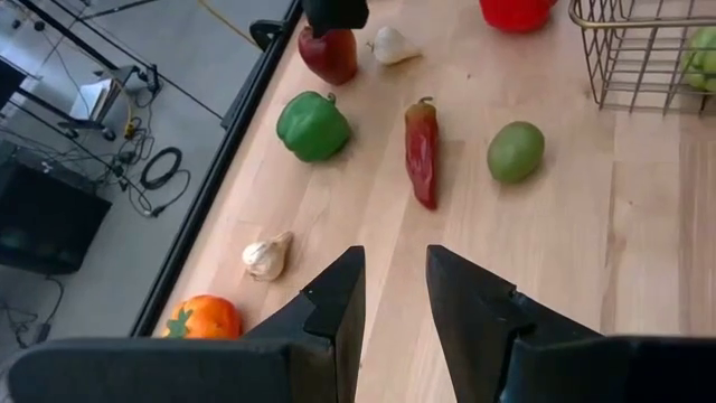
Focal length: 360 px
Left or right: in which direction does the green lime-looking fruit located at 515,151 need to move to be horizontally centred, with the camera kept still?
left

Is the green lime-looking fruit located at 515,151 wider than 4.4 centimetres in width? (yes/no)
yes

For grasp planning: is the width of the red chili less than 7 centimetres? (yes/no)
yes

